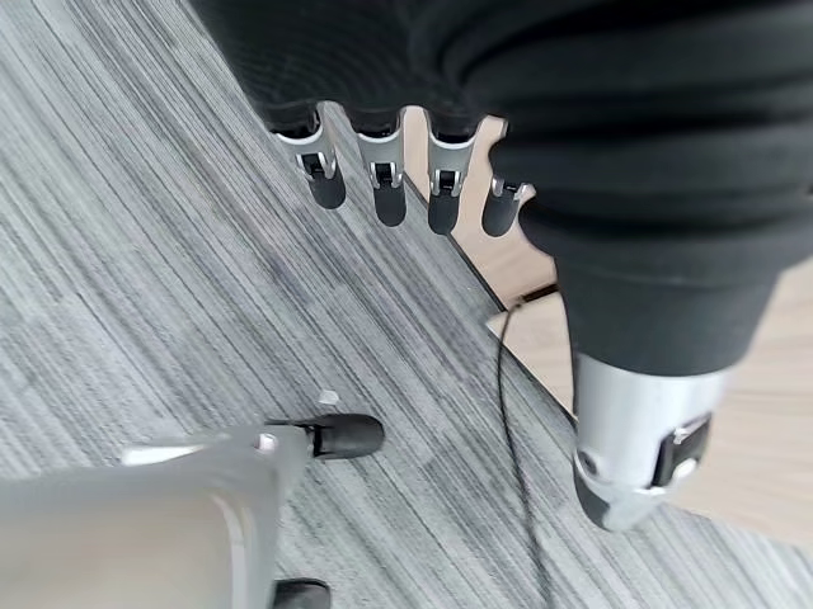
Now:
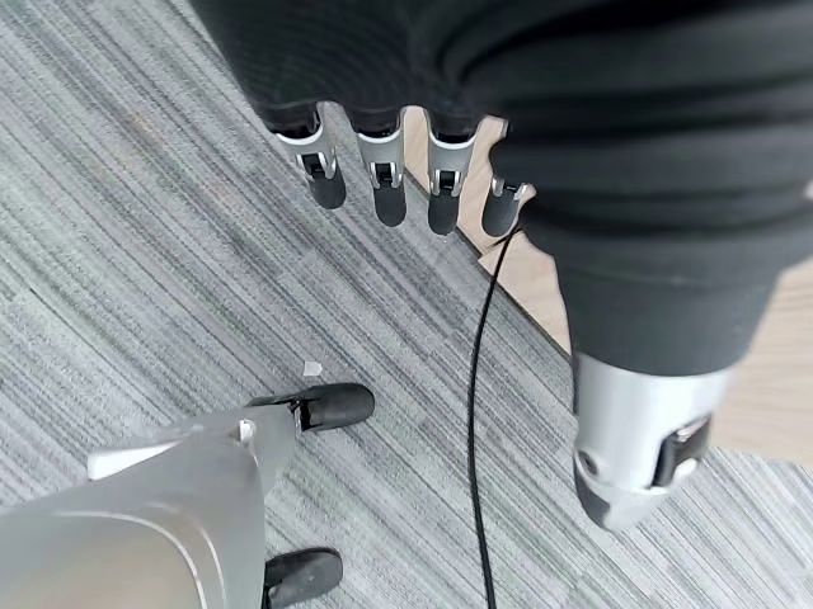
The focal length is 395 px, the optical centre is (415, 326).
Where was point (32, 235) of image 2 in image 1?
[89, 244]
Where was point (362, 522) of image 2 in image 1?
[357, 558]
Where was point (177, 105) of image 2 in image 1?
[239, 144]
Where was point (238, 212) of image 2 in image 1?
[280, 243]
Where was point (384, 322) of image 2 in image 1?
[402, 359]
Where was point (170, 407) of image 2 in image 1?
[189, 420]
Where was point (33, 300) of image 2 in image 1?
[78, 303]
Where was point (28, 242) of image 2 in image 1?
[83, 250]
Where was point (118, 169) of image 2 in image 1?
[178, 194]
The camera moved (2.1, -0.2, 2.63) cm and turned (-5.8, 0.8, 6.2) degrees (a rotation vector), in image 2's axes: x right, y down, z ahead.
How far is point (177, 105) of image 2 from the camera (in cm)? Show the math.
Same point in image 1: (239, 144)
Lens distortion: small
Corrected for the turn = (239, 144) rotated by (5.8, -0.8, -6.2) degrees = (201, 114)
Disparity in x = 201 - 177 = 24 px
Pixels from centre = 201 - 415 = -214 px
Depth = (focal length * move right - pixels from centre * move ahead) / disparity = (395 * 2.1 - (-214) * 2.63) / 24 = (829.5 - (-562.82)) / 24 = 1392.32 / 24 = 58.0 cm
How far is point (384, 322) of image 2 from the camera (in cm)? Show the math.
Same point in image 1: (402, 359)
Lens distortion: small
Corrected for the turn = (402, 359) rotated by (5.8, -0.8, -6.2) degrees = (398, 321)
Disparity in x = 398 - 384 = 14 px
Pixels from centre = 398 - 415 = -17 px
Depth = (focal length * move right - pixels from centre * move ahead) / disparity = (395 * 2.1 - (-17) * 2.63) / 14 = (829.5 - (-44.71)) / 14 = 874.21 / 14 = 62.4 cm
